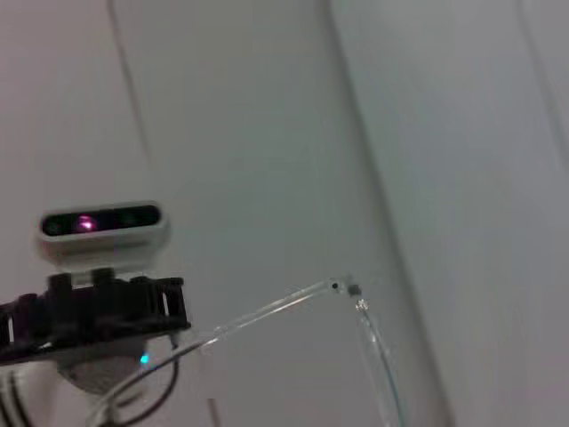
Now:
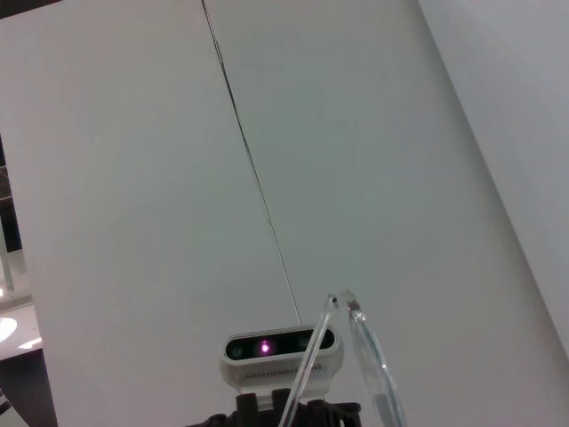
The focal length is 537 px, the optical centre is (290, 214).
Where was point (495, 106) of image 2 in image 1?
[371, 72]
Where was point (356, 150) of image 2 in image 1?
[237, 98]
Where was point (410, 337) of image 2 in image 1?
[272, 283]
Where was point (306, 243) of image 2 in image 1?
[179, 186]
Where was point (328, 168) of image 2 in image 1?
[208, 113]
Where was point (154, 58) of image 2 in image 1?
out of view
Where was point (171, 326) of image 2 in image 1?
[26, 261]
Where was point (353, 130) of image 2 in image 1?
[236, 76]
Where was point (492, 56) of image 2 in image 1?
[373, 23]
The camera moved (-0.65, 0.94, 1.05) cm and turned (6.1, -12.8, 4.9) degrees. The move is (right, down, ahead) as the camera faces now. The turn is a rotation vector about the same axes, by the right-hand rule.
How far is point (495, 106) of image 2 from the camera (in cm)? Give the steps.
Same point in image 1: (371, 72)
Lens distortion: small
Without the rotation = (371, 72) rotated by (-6.1, 12.8, -4.9) degrees = (486, 114)
Parallax in x = 486 − 495 = -9 px, too small to triangulate
Depth ≈ 73.3 cm
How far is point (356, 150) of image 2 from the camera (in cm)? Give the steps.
Same point in image 1: (237, 98)
Lens distortion: small
Without the rotation = (237, 98) rotated by (-6.1, 12.8, -4.9) degrees = (350, 157)
Parallax in y = 157 − 150 = 7 px, too small to triangulate
Depth ≈ 83.6 cm
